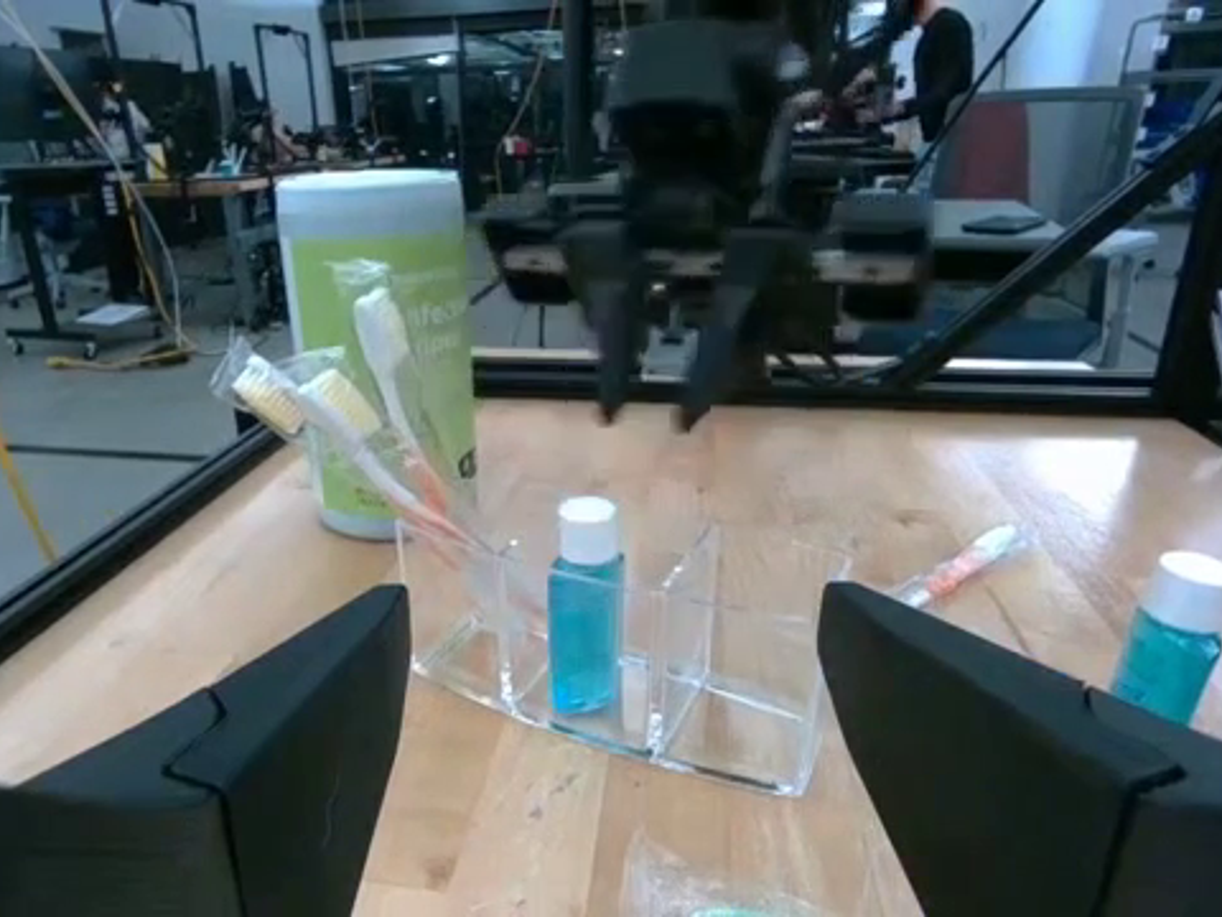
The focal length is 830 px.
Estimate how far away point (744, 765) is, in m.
0.34
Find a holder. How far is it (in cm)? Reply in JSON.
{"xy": [721, 696], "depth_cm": 37.5}
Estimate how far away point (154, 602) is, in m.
0.47
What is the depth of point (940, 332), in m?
0.67
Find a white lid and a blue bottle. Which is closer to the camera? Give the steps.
White lid: pixel (1192, 584), depth: about 26.5 cm
Blue bottle: pixel (586, 571), depth: about 34.4 cm
Depths: 26.5 < 34.4
Closer to the camera: white lid
